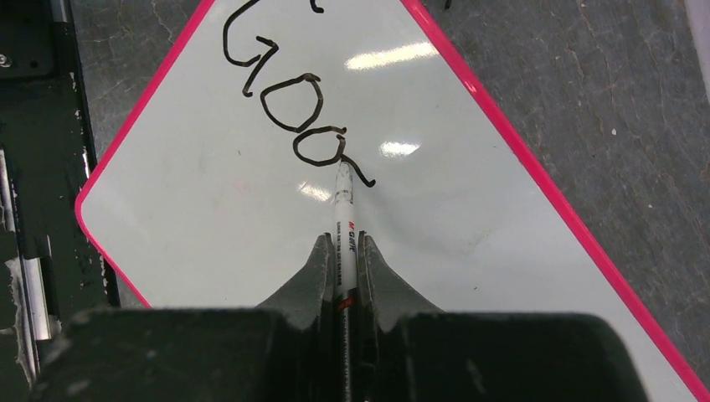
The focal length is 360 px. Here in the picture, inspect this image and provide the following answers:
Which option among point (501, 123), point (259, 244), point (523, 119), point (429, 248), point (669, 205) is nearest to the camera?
point (501, 123)

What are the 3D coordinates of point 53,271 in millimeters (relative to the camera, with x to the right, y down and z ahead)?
(-259, 60, 310)

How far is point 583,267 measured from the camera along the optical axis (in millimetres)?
165

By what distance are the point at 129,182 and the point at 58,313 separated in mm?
156

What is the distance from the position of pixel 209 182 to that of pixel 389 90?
129 mm

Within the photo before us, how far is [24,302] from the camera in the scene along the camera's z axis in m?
0.30

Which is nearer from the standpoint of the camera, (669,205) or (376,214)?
(376,214)

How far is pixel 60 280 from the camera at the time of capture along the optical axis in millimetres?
311

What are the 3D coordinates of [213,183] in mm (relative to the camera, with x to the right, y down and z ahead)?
(-87, -11, 227)

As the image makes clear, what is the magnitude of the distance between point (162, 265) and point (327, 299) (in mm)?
235

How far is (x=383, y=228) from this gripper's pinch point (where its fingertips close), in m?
0.05

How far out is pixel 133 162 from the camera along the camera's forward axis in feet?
0.81

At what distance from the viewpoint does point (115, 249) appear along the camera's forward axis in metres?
0.28

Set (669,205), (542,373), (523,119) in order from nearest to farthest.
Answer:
1. (542,373)
2. (523,119)
3. (669,205)

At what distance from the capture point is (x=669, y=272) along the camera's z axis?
42.2cm

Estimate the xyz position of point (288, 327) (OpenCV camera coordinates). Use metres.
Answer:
(-0.007, 0.013, 0.037)

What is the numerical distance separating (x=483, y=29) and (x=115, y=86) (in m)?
0.38

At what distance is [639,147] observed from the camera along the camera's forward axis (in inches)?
16.88

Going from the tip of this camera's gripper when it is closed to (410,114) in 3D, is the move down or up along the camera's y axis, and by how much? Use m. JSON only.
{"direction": "up", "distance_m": 0.058}

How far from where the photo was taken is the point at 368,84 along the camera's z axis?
17.1 cm

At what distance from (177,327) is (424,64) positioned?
0.15m

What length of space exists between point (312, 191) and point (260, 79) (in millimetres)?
65

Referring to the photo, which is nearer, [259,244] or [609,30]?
[259,244]

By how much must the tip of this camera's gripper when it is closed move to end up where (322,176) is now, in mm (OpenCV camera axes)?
(-15, -31, 48)

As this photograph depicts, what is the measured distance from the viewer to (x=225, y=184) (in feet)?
0.73

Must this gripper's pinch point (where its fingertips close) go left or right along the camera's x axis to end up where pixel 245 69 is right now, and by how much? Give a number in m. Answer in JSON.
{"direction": "left", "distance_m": 0.055}
